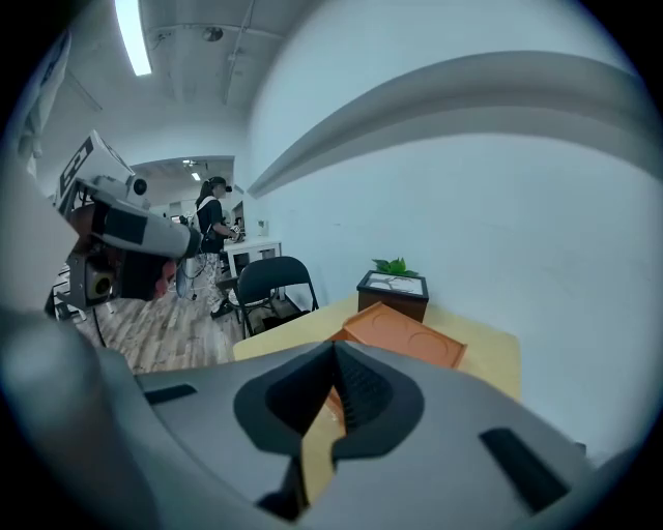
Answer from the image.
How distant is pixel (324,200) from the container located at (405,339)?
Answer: 90.2 cm or so.
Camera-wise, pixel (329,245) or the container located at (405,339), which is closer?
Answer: That's the container located at (405,339).
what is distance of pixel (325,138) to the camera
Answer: It's 77.2 cm away.
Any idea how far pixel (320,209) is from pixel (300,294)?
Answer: Estimated: 96.4 cm.
